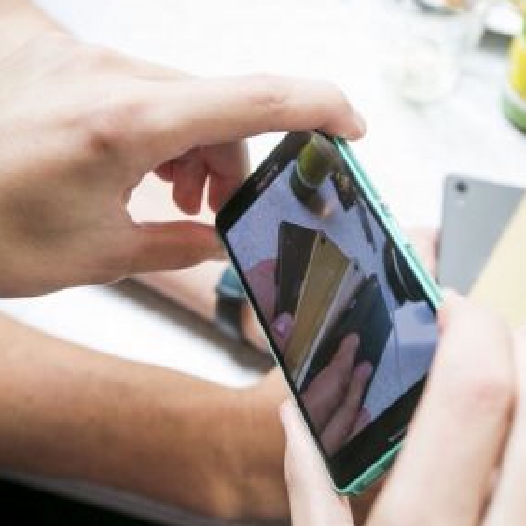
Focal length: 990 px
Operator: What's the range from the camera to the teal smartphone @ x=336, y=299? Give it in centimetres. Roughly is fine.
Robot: Close to 43 centimetres.
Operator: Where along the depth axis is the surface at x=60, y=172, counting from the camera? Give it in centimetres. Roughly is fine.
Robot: It's roughly 42 centimetres from the lens.
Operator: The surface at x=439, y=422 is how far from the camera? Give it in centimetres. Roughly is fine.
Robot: It's roughly 34 centimetres from the lens.
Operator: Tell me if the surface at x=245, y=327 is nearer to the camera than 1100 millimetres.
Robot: Yes.
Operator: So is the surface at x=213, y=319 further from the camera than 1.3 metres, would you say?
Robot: No.
